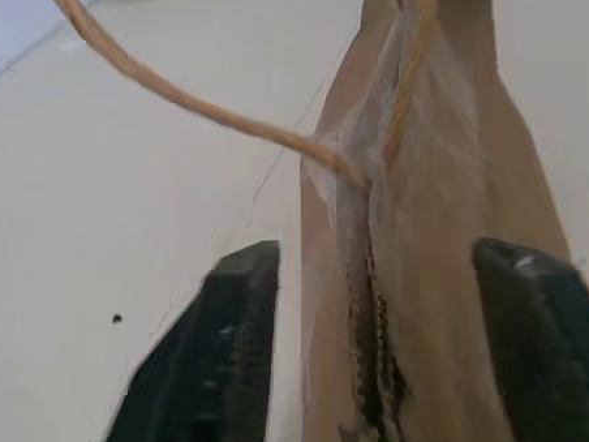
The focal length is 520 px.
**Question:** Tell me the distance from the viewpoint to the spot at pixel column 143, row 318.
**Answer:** Approximately 10.7 in.

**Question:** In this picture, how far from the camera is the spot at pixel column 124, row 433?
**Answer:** Approximately 2.6 in.

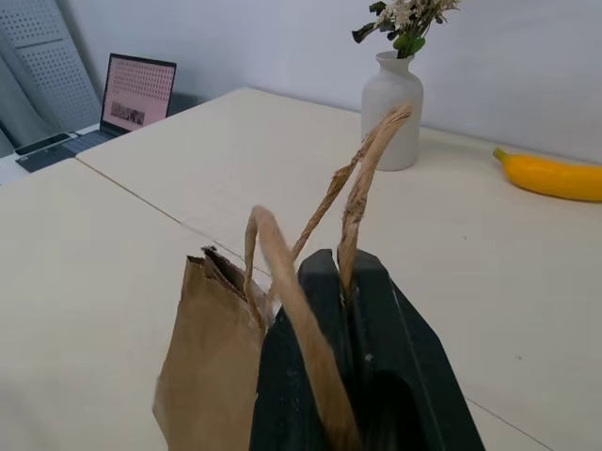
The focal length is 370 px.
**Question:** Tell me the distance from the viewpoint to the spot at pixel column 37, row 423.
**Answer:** Approximately 10.5 in.

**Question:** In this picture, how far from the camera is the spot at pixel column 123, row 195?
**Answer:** Approximately 20.5 in.

